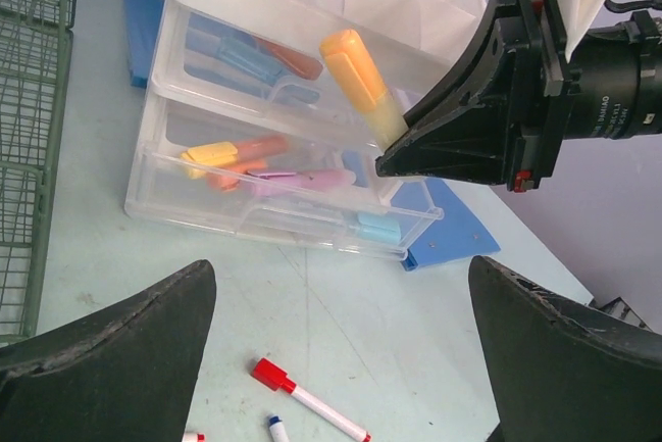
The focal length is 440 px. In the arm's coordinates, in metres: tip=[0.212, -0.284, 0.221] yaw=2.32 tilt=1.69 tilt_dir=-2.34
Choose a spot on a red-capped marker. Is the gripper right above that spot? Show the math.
Red-capped marker: pixel (269, 375)
Going straight down, the gripper lands: below the image
Gap right in the image ≈ 0.040 m
Gap up in the image ≈ 0.062 m
Image right, in the arm's axes = (cos(yaw), sin(yaw)) = (cos(2.32), sin(2.32)) = (-0.681, 0.732)
Image up, in the arm's axes = (-sin(yaw), cos(yaw)) = (-0.732, -0.681)
Move = gap right × image right + gap up × image up = 0.040 × (-0.681, 0.732) + 0.062 × (-0.732, -0.681) = (-0.073, -0.013) m
Target = tip + move = (0.212, -0.284) + (-0.073, -0.013) = (0.139, -0.297) m
Distance to move = √((-0.073)² + (-0.013)²) = 0.074 m
Lined up (within 0.02 m)? 0.074 ≥ 0.02, so no
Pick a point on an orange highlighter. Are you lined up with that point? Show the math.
Orange highlighter: pixel (224, 153)
Going straight down, the gripper lands: below the image
Gap right in the image ≈ -0.044 m
Gap up in the image ≈ 0.186 m
Image right, in the arm's axes = (cos(yaw), sin(yaw)) = (cos(2.32), sin(2.32)) = (-0.681, 0.732)
Image up, in the arm's axes = (-sin(yaw), cos(yaw)) = (-0.732, -0.681)
Move = gap right × image right + gap up × image up = -0.044 × (-0.681, 0.732) + 0.186 × (-0.732, -0.681) = (-0.106, -0.159) m
Target = tip + move = (0.212, -0.284) + (-0.106, -0.159) = (0.106, -0.443) m
Distance to move = √((-0.106)² + (-0.159)²) = 0.191 m
Lined up (within 0.02 m)? 0.191 ≥ 0.02, so no
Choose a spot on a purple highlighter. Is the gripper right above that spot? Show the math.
Purple highlighter: pixel (320, 181)
Going straight down, the gripper lands: below the image
Gap right in the image ≈ 0.036 m
Gap up in the image ≈ 0.192 m
Image right, in the arm's axes = (cos(yaw), sin(yaw)) = (cos(2.32), sin(2.32)) = (-0.681, 0.732)
Image up, in the arm's axes = (-sin(yaw), cos(yaw)) = (-0.732, -0.681)
Move = gap right × image right + gap up × image up = 0.036 × (-0.681, 0.732) + 0.192 × (-0.732, -0.681) = (-0.165, -0.104) m
Target = tip + move = (0.212, -0.284) + (-0.165, -0.104) = (0.047, -0.388) m
Distance to move = √((-0.165)² + (-0.104)²) = 0.195 m
Lined up (within 0.02 m)? 0.195 ≥ 0.02, so no
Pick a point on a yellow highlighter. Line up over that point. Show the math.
Yellow highlighter: pixel (348, 60)
Going straight down, the gripper lands: below the image
Gap right in the image ≈ -0.005 m
Gap up in the image ≈ 0.126 m
Image right, in the arm's axes = (cos(yaw), sin(yaw)) = (cos(2.32), sin(2.32)) = (-0.681, 0.732)
Image up, in the arm's axes = (-sin(yaw), cos(yaw)) = (-0.732, -0.681)
Move = gap right × image right + gap up × image up = -0.005 × (-0.681, 0.732) + 0.126 × (-0.732, -0.681) = (-0.089, -0.089) m
Target = tip + move = (0.212, -0.284) + (-0.089, -0.089) = (0.123, -0.373) m
Distance to move = √((-0.089)² + (-0.089)²) = 0.126 m
Lined up already (within 0.02 m)? 0.126 ≥ 0.02, so no
